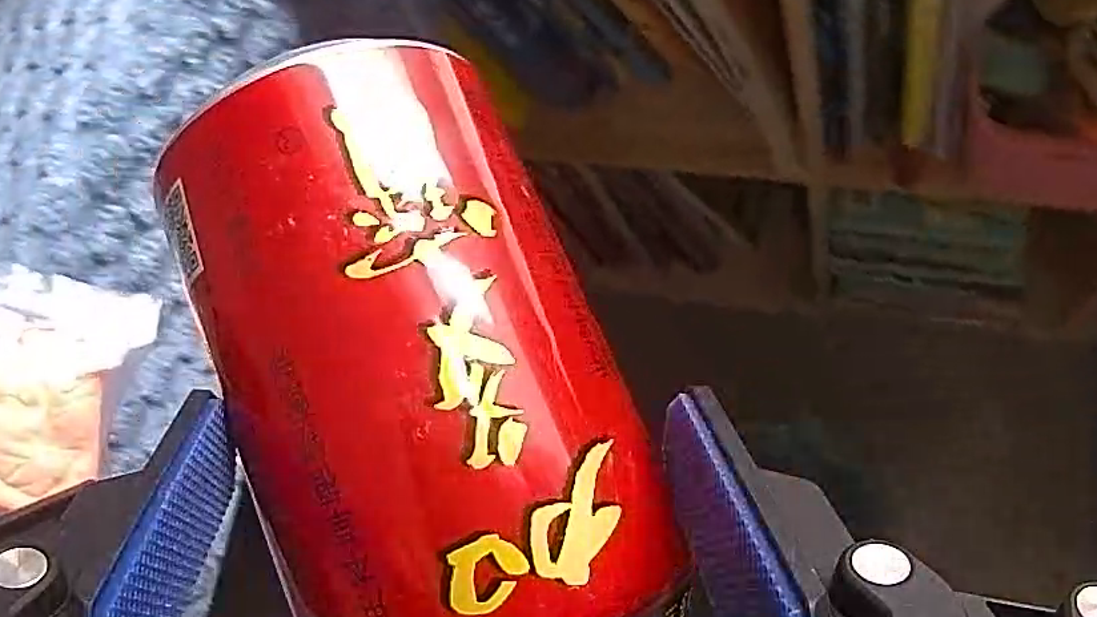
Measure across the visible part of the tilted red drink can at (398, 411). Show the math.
Physical size ~ 5.5 cm
Edges: (242, 468), (604, 337)
Apparent size = sqrt((604 - 242)**2 + (468 - 337)**2) = 385 px
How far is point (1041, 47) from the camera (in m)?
0.433
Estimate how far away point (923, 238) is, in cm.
64.7
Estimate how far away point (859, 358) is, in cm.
83.1
